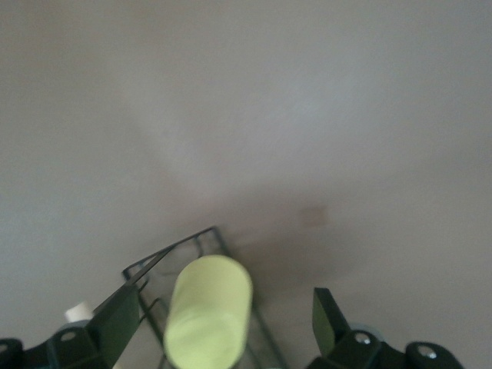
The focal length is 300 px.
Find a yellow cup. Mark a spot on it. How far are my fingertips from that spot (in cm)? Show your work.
Where the fingertips would meet: at (228, 294), depth ≈ 16.4 cm
Yellow cup: at (207, 312), depth ≈ 20.8 cm
Ahead = object depth - fingertip depth = 20.8 - 16.4 = 4.4 cm
Right of the fingertips ≈ -1.7 cm
Down from the fingertips ≈ 2.9 cm
Distance = √(ahead² + right² + down²) = √(4.4² + (-1.7)² + 2.9²) = 5.5 cm
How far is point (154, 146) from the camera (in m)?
0.36
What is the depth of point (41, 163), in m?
0.38
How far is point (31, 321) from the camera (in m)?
0.40
